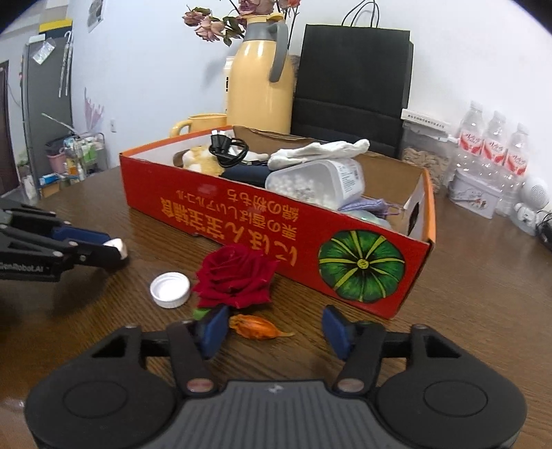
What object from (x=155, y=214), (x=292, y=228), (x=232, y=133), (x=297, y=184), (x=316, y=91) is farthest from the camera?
(x=316, y=91)

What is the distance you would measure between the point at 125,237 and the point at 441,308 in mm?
315

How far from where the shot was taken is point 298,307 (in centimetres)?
18.1

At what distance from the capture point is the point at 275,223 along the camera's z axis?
181 millimetres

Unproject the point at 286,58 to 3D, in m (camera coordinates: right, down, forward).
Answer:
(0.020, -0.377, 0.404)

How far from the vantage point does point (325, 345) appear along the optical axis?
15.6cm

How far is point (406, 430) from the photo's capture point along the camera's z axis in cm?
3.7

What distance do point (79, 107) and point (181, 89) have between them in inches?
65.61

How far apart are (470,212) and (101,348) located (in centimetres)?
55.2

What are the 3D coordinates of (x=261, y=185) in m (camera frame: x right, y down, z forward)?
(-0.014, -0.059, 0.233)

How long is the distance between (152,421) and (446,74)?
70.0 cm

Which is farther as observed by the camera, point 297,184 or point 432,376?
point 297,184

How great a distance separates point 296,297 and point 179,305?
0.086 meters

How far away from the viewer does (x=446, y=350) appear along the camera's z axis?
68mm

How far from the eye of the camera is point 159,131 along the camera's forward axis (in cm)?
102.6

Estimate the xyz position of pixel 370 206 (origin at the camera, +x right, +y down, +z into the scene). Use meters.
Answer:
(0.073, -0.033, 0.189)

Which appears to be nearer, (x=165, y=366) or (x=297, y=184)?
(x=165, y=366)

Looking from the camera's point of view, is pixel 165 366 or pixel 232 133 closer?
pixel 165 366

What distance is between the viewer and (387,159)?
0.315 meters

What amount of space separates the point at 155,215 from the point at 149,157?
8.9cm

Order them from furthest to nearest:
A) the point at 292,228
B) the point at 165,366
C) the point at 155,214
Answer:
the point at 155,214
the point at 292,228
the point at 165,366

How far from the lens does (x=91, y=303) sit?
16.2cm

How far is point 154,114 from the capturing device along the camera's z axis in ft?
3.271
